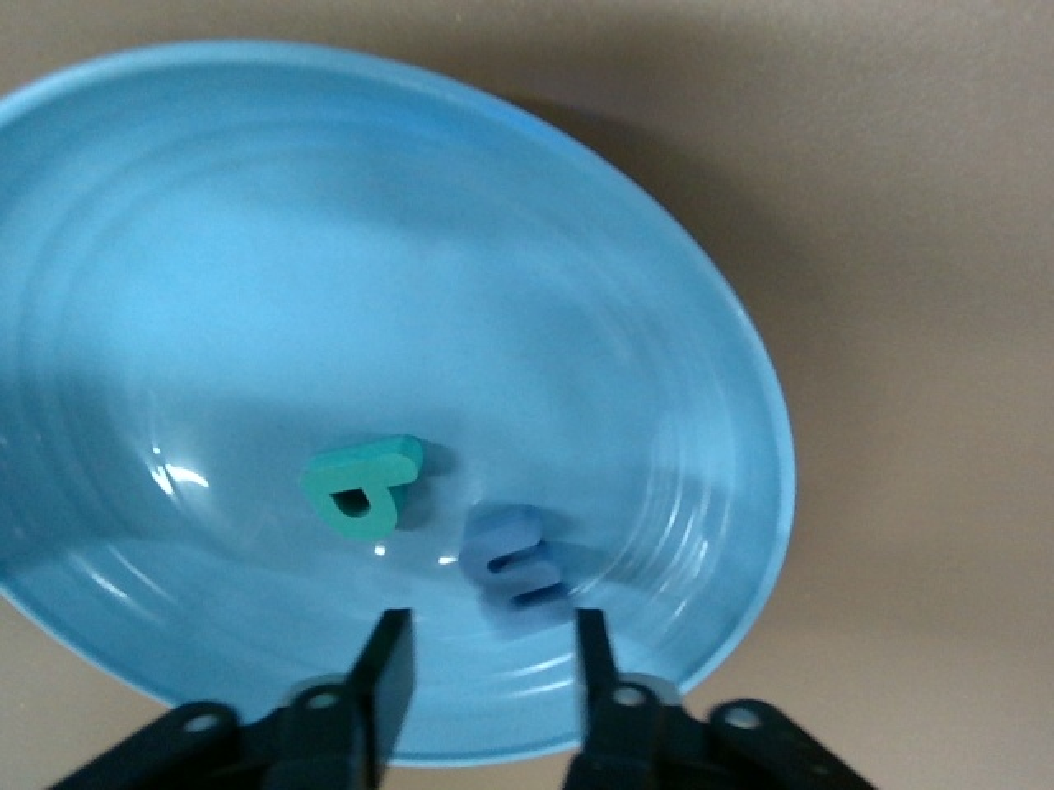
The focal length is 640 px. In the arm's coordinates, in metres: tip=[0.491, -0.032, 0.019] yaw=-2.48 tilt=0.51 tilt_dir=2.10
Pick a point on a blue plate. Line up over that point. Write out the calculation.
Blue plate: at (692, 329)
Where the gripper would land: (498, 593)
Offset right in the picture ≈ 0.042 m
Offset up in the picture ≈ 0.084 m
Picture right, in the arm's axes = (cos(yaw), sin(yaw)) = (cos(-2.48), sin(-2.48)) = (-0.789, -0.614)
Picture up, in the arm's axes = (-sin(yaw), cos(yaw)) = (0.614, -0.789)
Move = offset right × picture right + offset up × picture up = 0.042 × (-0.789, -0.614) + 0.084 × (0.614, -0.789) = (0.018, -0.092) m
Target = tip + move = (0.491, -0.032) + (0.018, -0.092) = (0.509, -0.124) m
Distance to move = √(0.018² + (-0.092)²) = 0.094 m
Already lined up (within 0.02 m)? 0.094 ≥ 0.02, so no
